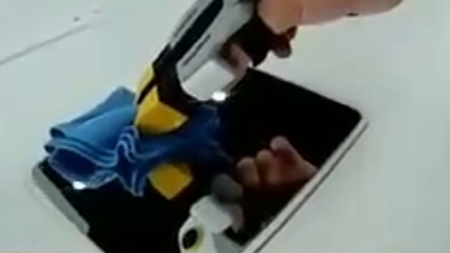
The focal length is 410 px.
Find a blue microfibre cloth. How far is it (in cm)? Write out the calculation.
Location: (97, 149)
Edge pixels: (50, 129), (223, 158)
Size in the image = sqrt((223 - 50)^2 + (158 - 129)^2) = 175 px
True size ≈ 12.8 cm
Depth = focal length * true size / size in the image = 410 * 12.8 / 175 = 30.0 cm
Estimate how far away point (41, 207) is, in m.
0.264
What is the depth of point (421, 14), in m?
0.524
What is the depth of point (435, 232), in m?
0.218
